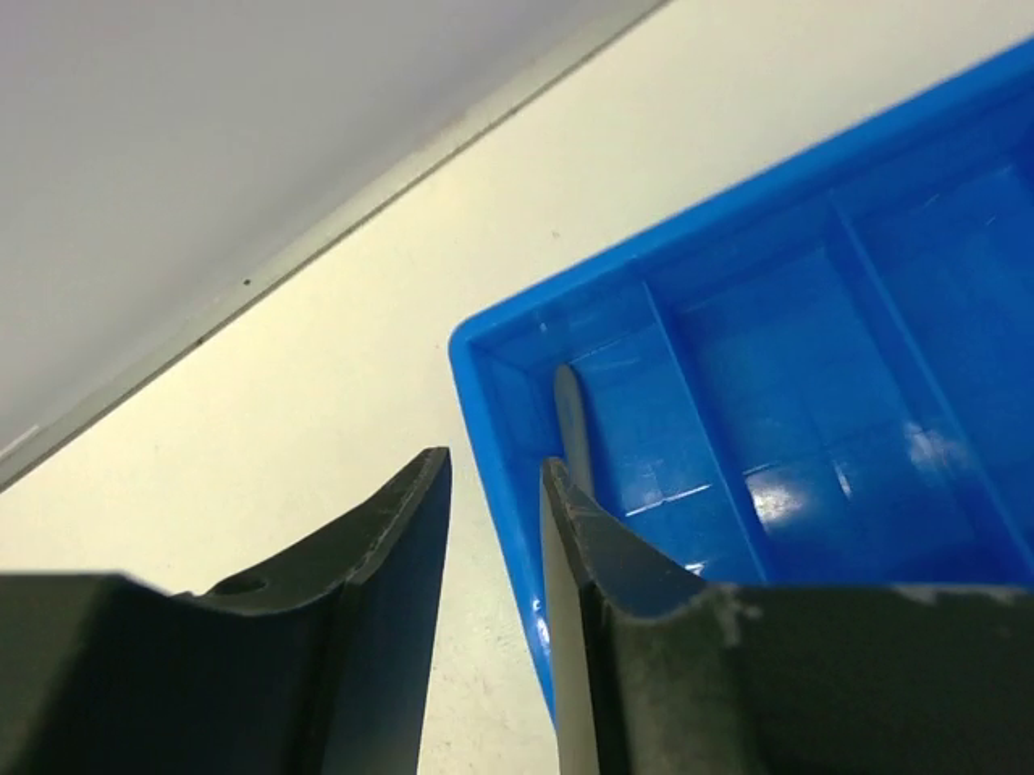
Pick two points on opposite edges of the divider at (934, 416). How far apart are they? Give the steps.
True span ≈ 16.6 cm
Edges: (832, 228), (1024, 580)
Apparent span = sqrt((1024 - 832)^2 + (580 - 228)^2) = 401 px
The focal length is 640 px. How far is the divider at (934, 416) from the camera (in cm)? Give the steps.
Distance = focal length * true span / apparent span = 640 * 16.6 / 401 = 26.5 cm
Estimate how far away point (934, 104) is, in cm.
23.4
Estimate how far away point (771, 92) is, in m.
0.338
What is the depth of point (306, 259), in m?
0.464
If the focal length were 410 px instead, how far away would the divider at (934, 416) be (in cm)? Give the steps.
Distance = focal length * true span / apparent span = 410 * 16.6 / 401 = 17.0 cm
